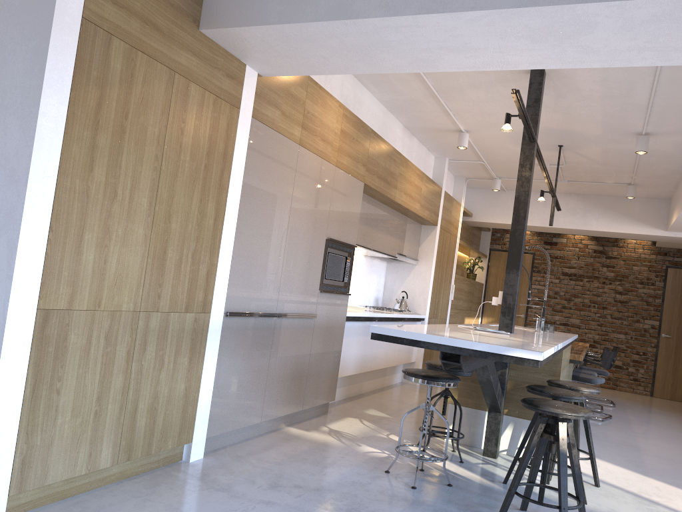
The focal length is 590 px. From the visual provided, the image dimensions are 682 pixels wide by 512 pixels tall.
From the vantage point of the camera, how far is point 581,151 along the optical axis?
6366 mm

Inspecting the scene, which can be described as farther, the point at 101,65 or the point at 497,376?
the point at 497,376

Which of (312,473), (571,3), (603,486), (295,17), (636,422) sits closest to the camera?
(571,3)

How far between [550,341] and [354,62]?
2132 millimetres

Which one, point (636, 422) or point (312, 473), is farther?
point (636, 422)

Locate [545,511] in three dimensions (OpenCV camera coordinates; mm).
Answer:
(1129, 1359, 3266)

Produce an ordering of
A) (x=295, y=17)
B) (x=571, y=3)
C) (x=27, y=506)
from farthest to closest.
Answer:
1. (x=295, y=17)
2. (x=27, y=506)
3. (x=571, y=3)

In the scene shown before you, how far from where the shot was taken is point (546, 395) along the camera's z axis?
348cm

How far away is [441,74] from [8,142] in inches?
134

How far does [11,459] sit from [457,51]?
258 centimetres

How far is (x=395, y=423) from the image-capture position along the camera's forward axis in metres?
4.99

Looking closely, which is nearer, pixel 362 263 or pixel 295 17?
pixel 295 17

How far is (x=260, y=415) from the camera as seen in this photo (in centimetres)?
391

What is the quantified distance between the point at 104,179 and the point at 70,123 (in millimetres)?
276

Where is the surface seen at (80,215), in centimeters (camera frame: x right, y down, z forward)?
(-107, -21, 242)

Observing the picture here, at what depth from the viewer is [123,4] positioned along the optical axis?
2.51 meters

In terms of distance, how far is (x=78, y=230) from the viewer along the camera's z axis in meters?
2.42

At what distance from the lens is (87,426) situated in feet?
8.45

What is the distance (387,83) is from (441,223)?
2800 millimetres

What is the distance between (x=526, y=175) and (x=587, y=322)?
6.51 metres

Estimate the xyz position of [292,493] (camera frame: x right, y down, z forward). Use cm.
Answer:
(-25, 116, 301)

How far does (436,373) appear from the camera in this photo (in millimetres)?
3540

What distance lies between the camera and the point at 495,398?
3.99 metres
